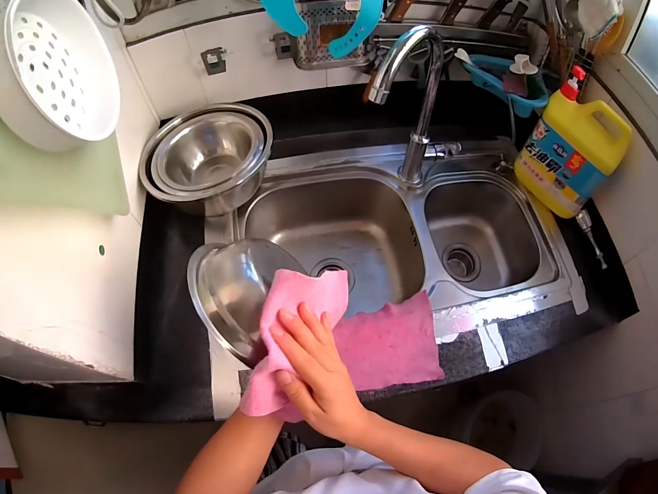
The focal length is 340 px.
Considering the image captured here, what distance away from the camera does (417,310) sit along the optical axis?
0.584 m

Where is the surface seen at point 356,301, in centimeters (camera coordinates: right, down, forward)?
(6.5, 12.6, 78.3)

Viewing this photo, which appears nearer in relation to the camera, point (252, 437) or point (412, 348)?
point (252, 437)

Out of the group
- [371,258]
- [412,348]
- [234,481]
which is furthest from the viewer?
[371,258]

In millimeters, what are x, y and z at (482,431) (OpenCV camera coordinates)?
(574, 648, 1014)

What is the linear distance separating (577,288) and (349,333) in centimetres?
52.6

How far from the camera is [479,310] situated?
1.930 ft

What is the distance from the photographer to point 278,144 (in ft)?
2.540

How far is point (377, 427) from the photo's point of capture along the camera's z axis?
0.329m

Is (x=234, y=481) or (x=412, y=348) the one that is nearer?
(x=234, y=481)

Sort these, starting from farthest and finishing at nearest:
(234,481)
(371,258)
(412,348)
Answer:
(371,258) → (412,348) → (234,481)

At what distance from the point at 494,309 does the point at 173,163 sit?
0.700 m

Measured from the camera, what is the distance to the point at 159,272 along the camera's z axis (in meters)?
0.604

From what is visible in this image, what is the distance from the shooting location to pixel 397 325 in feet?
1.873

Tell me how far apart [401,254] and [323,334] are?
0.472 metres

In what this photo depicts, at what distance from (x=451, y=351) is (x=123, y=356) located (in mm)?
546

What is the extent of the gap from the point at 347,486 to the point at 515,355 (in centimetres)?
40.8

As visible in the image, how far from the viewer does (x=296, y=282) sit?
31.7cm

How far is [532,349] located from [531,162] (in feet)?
1.322

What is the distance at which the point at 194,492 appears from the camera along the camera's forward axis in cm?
28.7

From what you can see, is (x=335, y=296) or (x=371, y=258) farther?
(x=371, y=258)

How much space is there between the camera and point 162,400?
48.7 cm

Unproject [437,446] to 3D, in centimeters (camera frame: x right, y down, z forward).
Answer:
(12.6, 21.6, 31.9)
